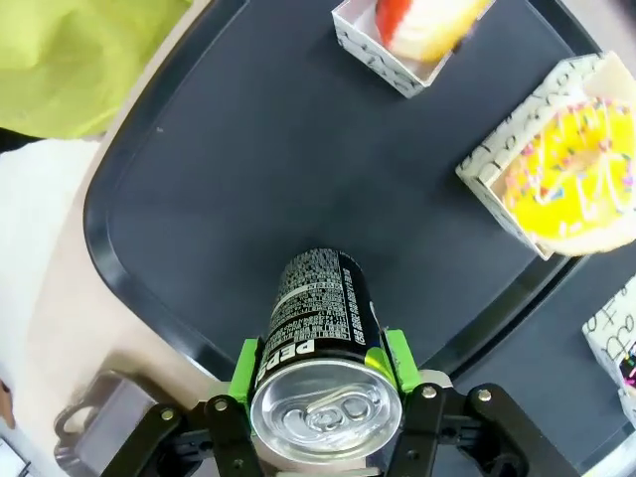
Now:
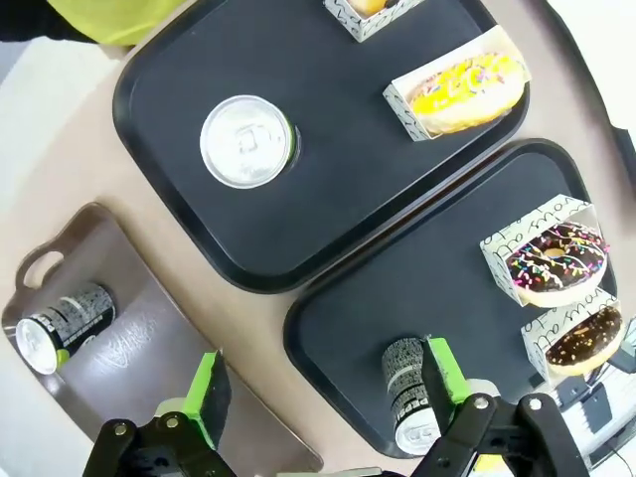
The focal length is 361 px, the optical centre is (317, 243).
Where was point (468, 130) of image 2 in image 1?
hidden
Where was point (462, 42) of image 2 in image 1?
[548, 68]
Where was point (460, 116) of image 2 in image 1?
[598, 246]
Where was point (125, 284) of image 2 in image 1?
hidden
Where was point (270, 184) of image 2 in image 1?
hidden
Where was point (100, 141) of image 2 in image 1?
[91, 290]
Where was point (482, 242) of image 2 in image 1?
[587, 326]
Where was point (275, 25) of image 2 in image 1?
[274, 95]
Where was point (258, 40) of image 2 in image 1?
[255, 124]
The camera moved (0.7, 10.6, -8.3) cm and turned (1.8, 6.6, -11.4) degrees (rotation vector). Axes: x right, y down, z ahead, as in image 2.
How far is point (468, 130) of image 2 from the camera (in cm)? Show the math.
In image 1: hidden, so can't triangulate
Depth ≈ 29.0 cm
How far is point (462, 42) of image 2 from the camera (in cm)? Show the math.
In image 1: (548, 68)
Lens distortion: too large to triangulate
Depth ≈ 26.7 cm
